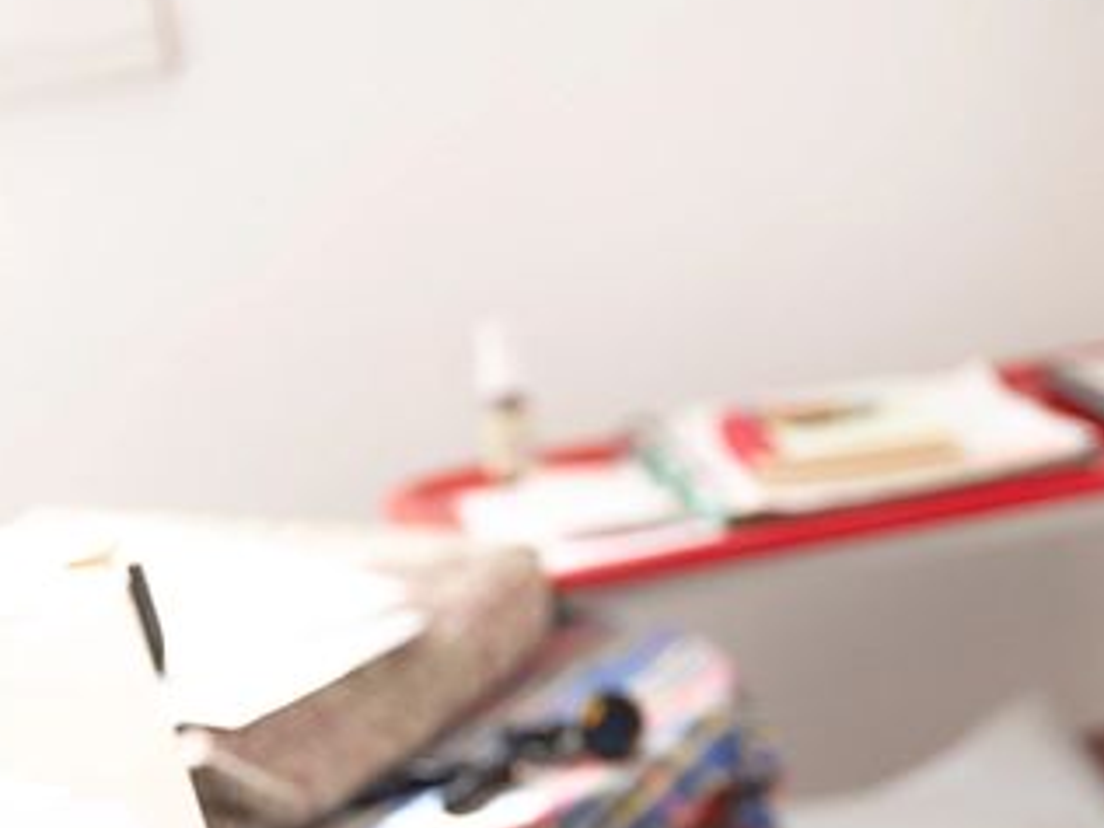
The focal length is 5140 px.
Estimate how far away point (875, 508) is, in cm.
414.4
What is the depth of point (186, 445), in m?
4.78
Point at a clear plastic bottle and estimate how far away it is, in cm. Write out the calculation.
Pixel: (501, 403)
Edges: (490, 319), (511, 480)
Apparent span = sqrt((511 - 490)^2 + (480 - 319)^2) = 162 px
Actual span: about 14.0 cm
Depth = focal length * actual span / apparent span = 5140 * 14.0 / 162 = 444.2 cm
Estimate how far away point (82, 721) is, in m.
2.75
